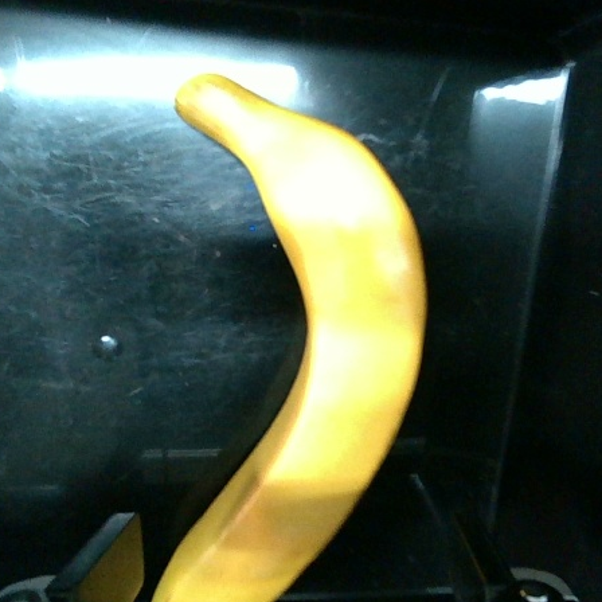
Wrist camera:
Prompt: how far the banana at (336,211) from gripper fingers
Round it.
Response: 0.10 m

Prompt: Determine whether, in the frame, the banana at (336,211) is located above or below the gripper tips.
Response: above

